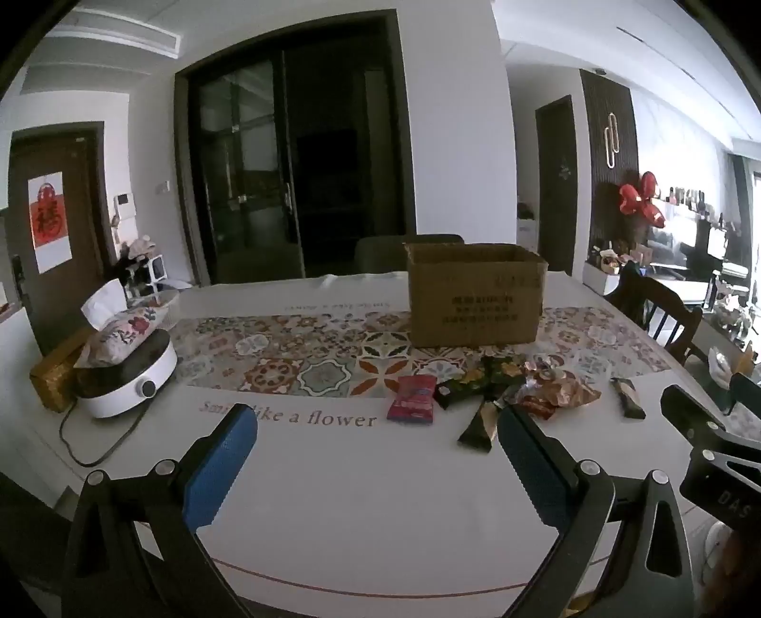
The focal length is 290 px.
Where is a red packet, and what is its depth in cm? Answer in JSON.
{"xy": [413, 404], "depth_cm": 36.0}
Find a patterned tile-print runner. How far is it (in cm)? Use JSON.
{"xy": [278, 355], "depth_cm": 51.7}
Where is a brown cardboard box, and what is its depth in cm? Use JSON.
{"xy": [471, 294], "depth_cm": 44.6}
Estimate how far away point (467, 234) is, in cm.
156.5
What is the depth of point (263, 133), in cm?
146.6
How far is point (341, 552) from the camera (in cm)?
20.0
